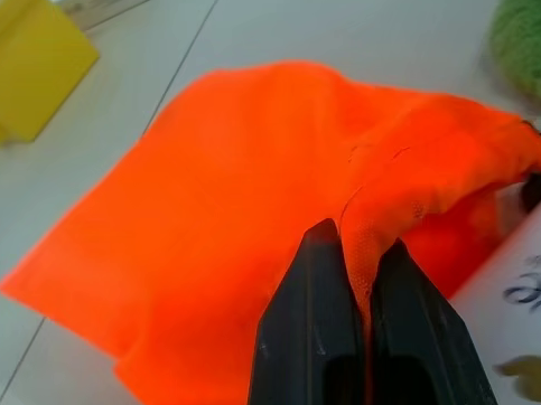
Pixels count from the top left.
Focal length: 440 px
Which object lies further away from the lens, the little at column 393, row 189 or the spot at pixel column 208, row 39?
the spot at pixel column 208, row 39
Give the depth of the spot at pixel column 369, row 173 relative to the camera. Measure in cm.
roughly 8.4 centimetres
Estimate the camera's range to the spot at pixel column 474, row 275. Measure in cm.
roughly 10.1 centimetres
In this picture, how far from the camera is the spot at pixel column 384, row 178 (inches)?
roughly 3.2 inches
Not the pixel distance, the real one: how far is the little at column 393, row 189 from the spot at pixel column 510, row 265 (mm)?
roughly 42 millimetres
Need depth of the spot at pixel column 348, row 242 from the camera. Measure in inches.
roughly 2.9 inches
